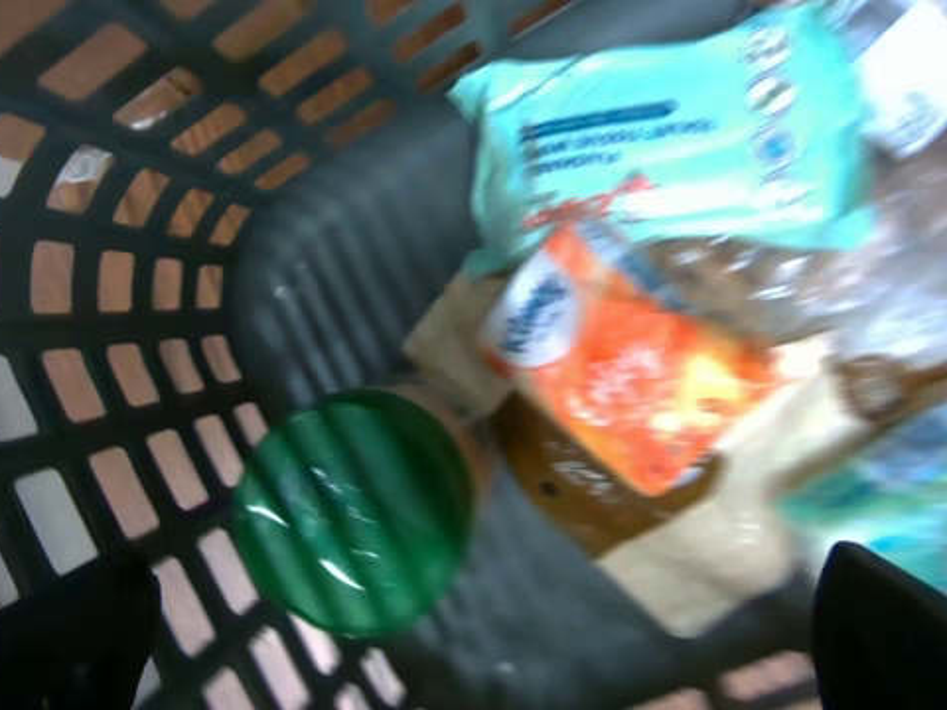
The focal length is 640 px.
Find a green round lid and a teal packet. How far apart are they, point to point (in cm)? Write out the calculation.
Green round lid: pixel (356, 507), depth ≈ 17.3 cm
Teal packet: pixel (661, 129), depth ≈ 19.4 cm
Offset across the image ≈ 14.2 cm
Depth offset = 19.4 - 17.3 = 2.1 cm
Straight-line distance = √(offset across the image² + depth offset²) = √(14.2² + 2.1²) = 14.4 cm
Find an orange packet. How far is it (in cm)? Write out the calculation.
Location: (632, 375)
Edge pixels: (523, 267), (716, 435)
Apparent size = √((716 - 523)² + (435 - 267)²) = 256 px
Real size ≈ 7.2 cm
Depth = focal length · real size / apparent size = 640 · 7.2 / 256 = 18.0 cm
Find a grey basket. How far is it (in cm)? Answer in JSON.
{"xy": [48, 375], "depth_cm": 17.0}
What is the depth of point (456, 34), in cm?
20.3
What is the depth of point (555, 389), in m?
0.191
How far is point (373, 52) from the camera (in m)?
0.193
